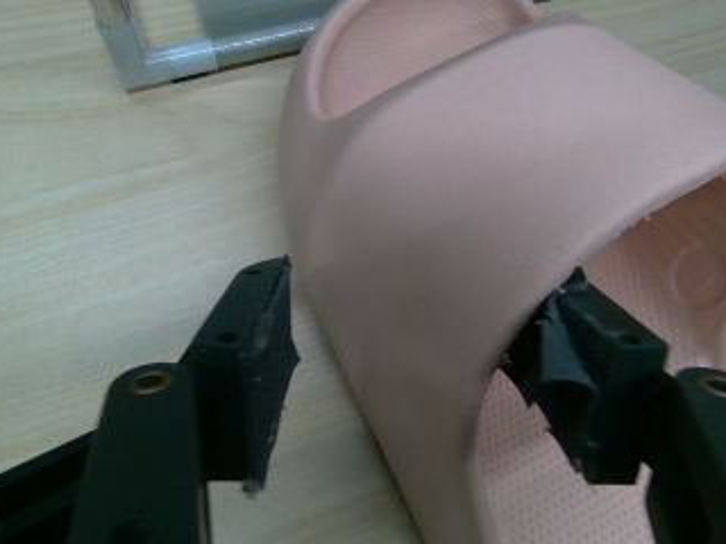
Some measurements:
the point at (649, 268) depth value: 6.3 in
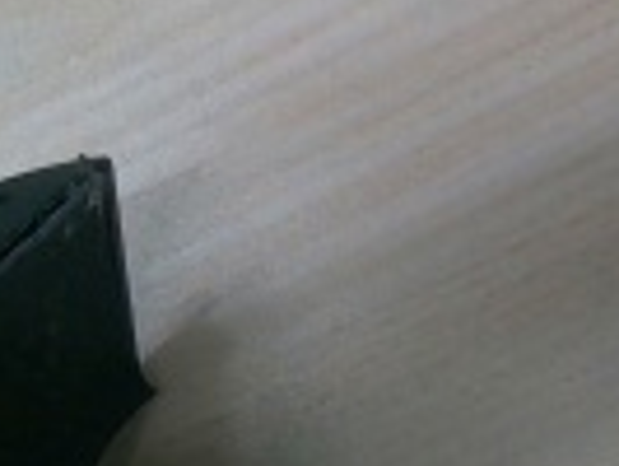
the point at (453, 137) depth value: 4.4 in
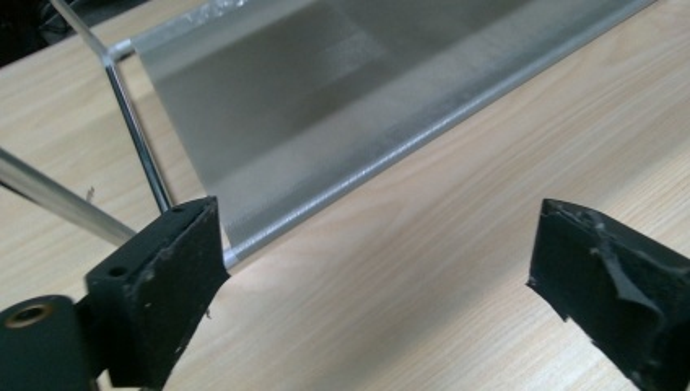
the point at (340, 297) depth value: 8.5 in
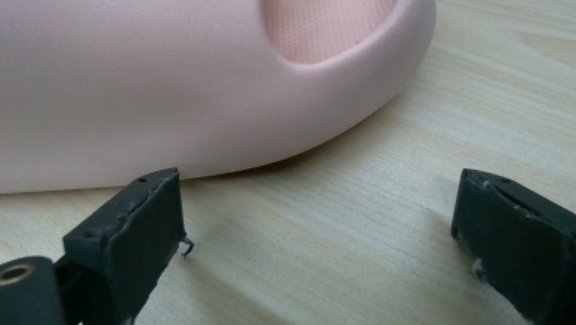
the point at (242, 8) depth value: 3.5 in
